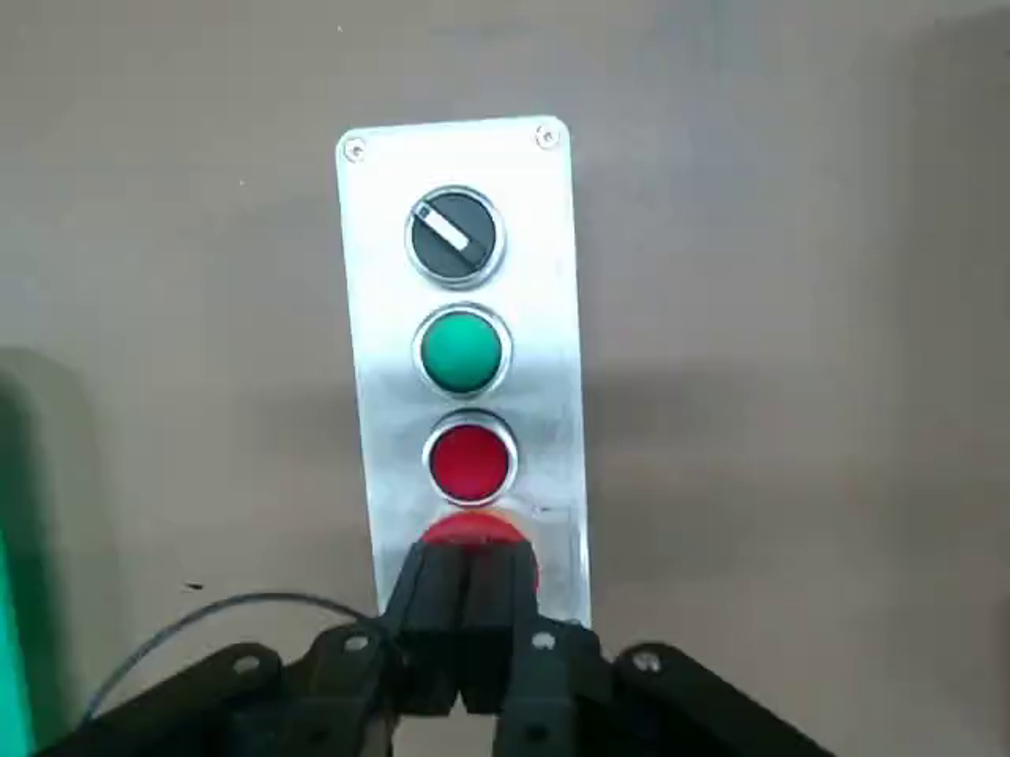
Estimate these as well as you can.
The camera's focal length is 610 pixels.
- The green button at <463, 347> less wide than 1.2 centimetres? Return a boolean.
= False
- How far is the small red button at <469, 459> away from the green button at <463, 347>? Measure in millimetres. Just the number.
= 33
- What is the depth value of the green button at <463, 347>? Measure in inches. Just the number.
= 7.1
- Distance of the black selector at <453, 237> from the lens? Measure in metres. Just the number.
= 0.173
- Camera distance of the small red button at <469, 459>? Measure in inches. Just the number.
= 7.2
